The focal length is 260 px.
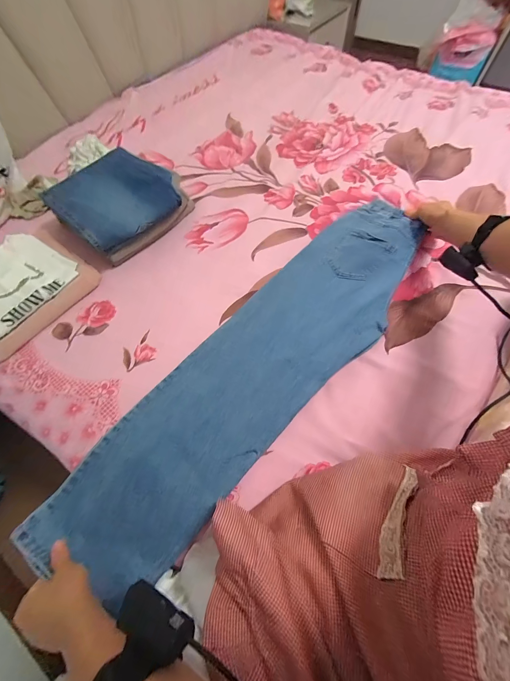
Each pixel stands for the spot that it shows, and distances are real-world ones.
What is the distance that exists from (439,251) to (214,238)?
0.545m

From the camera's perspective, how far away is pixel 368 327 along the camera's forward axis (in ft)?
1.693

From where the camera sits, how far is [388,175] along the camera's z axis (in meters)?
0.754

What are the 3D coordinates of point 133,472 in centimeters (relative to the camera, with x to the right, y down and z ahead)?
(-19.9, 21.6, 42.2)

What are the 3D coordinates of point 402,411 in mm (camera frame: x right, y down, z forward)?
(269, 129, 470)

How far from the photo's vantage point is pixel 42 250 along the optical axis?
58.7cm

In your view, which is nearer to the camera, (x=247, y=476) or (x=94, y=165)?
(x=247, y=476)

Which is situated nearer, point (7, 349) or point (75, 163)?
point (7, 349)

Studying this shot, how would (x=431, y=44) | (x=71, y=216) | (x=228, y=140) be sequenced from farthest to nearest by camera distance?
(x=431, y=44) > (x=228, y=140) > (x=71, y=216)

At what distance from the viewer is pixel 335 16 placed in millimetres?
1514

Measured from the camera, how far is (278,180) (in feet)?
2.465

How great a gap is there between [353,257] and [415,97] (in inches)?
34.25

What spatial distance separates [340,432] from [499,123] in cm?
115.7

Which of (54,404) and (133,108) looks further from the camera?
(133,108)

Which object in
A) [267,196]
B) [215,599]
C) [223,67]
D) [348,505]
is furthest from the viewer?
[223,67]

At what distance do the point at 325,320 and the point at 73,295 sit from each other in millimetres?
549

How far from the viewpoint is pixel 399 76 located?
3.396 ft

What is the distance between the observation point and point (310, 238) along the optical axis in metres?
0.660

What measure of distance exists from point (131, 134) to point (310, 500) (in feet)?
3.684

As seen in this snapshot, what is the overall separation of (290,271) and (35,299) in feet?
1.766

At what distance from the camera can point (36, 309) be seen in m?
0.533

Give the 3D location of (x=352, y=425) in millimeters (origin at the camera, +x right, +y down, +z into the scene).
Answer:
(175, 151, 461)

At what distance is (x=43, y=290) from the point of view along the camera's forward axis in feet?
1.773
